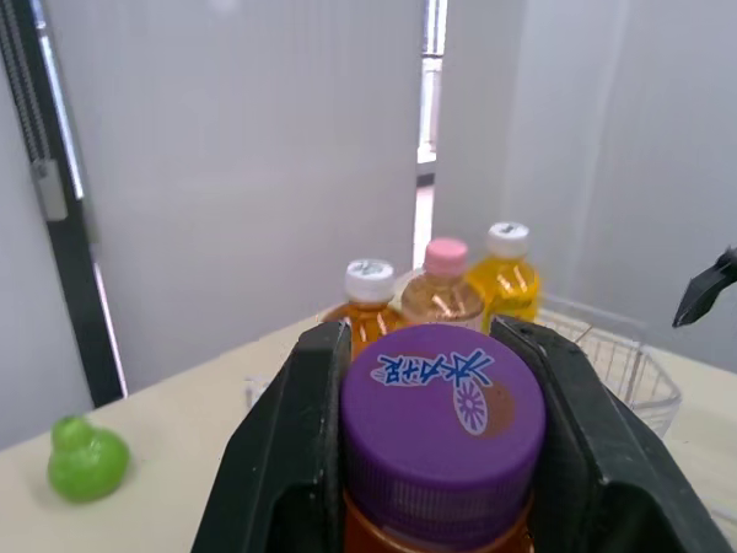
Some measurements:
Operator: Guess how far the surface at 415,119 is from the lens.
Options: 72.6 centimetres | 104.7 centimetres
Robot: 104.7 centimetres
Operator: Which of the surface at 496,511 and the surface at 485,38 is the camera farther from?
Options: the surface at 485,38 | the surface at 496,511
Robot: the surface at 485,38
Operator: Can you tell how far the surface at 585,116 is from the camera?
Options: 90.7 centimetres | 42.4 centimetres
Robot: 90.7 centimetres
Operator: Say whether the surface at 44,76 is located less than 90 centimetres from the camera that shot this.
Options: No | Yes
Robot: Yes
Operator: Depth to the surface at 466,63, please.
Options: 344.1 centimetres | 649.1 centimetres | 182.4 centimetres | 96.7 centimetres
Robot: 96.7 centimetres
